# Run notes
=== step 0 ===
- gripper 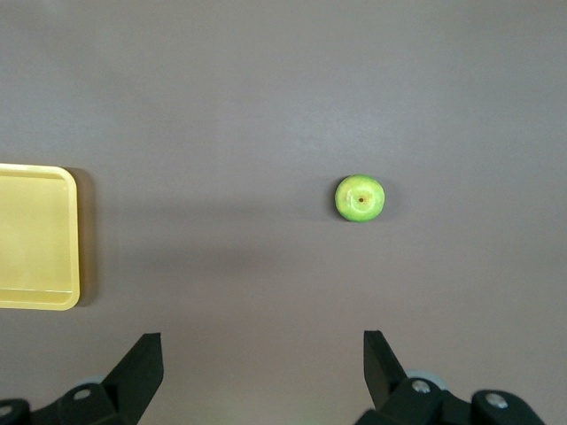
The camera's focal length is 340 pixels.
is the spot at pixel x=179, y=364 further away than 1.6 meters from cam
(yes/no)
No
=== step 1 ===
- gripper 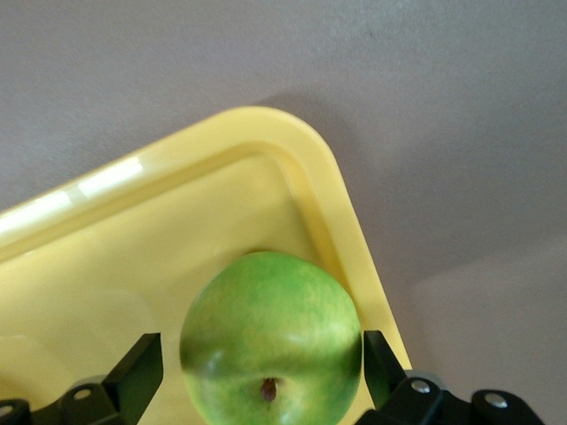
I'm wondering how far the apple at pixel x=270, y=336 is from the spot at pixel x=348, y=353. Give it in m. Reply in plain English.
About 0.034 meters.
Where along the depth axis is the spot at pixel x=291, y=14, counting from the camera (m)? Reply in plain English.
Close to 0.149 meters.
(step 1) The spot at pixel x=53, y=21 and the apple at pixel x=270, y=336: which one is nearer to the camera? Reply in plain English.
The apple at pixel x=270, y=336 sits closer.
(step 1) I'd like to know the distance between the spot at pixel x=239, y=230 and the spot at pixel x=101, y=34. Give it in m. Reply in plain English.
Just about 0.109 meters.
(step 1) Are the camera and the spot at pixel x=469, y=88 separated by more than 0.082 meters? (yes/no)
Yes
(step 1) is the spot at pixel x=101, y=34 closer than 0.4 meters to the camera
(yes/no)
Yes
